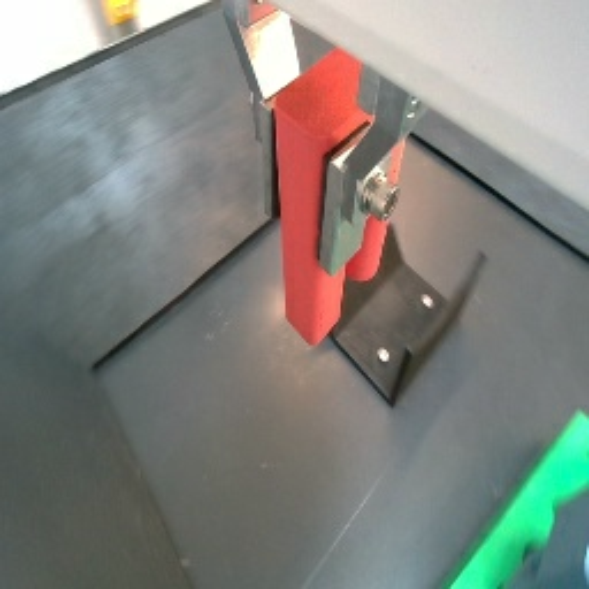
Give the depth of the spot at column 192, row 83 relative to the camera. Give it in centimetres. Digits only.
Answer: 41.7
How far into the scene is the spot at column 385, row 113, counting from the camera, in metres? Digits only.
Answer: 0.096
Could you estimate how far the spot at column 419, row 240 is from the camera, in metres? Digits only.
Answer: 0.451
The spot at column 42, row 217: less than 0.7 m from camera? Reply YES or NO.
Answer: YES
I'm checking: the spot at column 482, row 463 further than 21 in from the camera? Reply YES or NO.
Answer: NO
